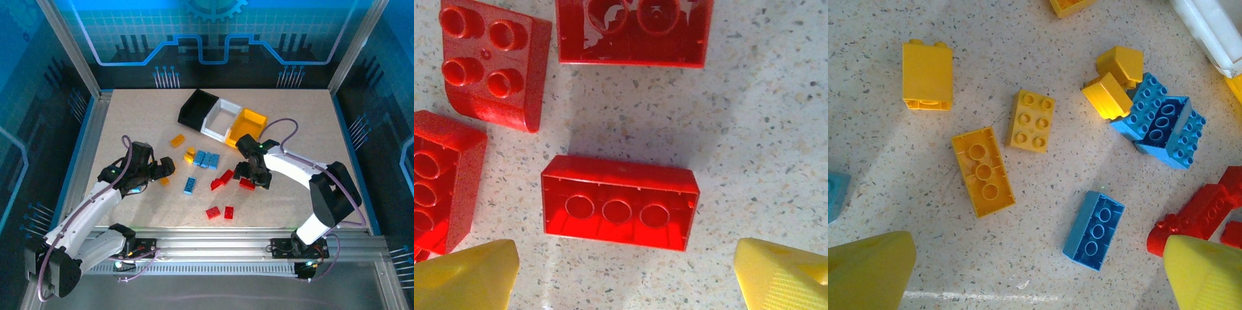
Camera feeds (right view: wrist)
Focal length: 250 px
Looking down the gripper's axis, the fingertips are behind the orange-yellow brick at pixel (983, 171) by 10 centimetres.
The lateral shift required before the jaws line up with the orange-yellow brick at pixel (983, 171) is 4 centimetres to the left.
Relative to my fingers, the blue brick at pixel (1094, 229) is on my right.
